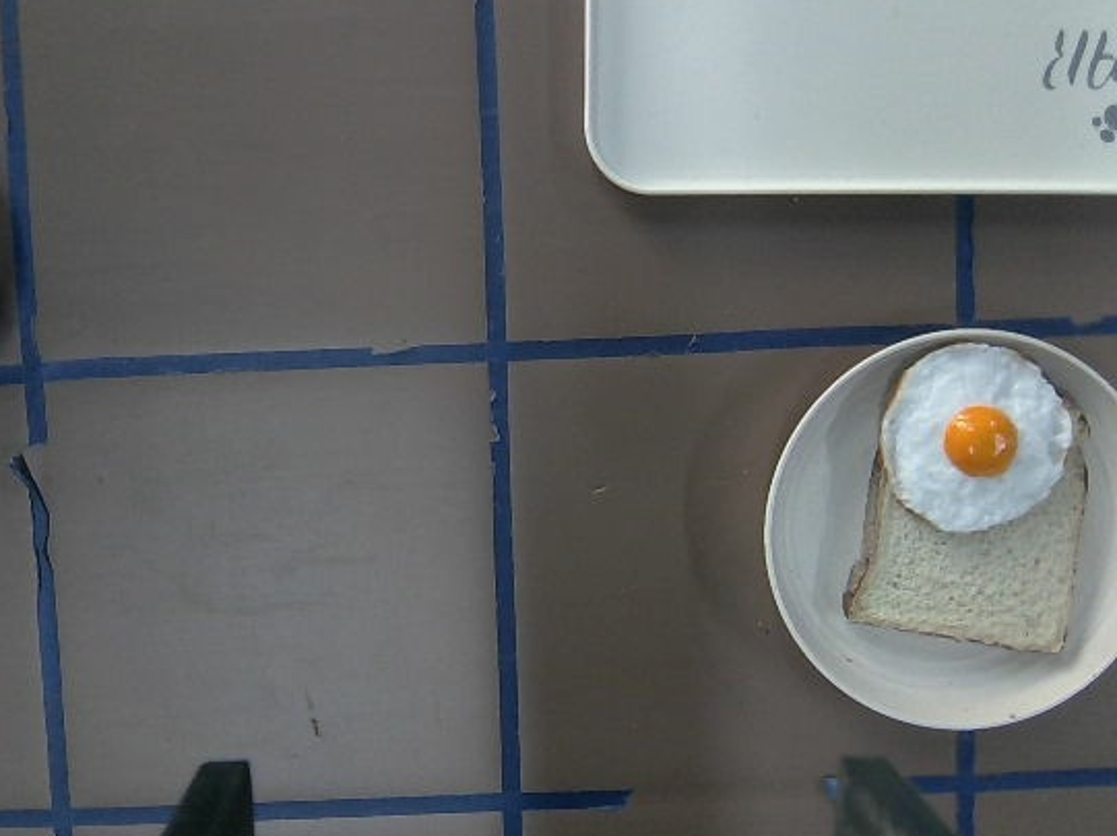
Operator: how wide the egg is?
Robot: 89 mm
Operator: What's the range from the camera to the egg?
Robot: 459 mm
